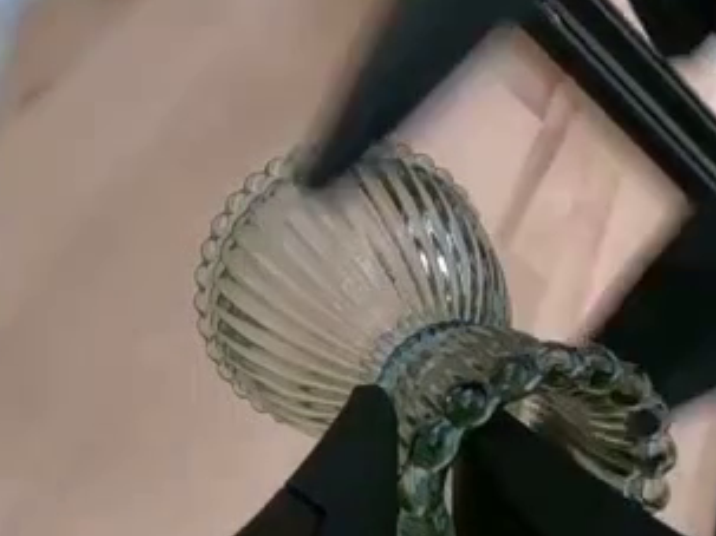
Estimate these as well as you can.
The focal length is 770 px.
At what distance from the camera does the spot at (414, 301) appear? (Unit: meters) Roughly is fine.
Its depth is about 0.13m.

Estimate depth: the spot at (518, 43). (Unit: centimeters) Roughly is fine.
Looks like 54cm.

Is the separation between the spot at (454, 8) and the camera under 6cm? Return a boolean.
False

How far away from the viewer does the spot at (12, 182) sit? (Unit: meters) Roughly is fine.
Close to 0.32m.

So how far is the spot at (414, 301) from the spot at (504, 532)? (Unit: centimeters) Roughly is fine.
Straight line: 6cm.

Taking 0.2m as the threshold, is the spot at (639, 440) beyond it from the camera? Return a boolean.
False

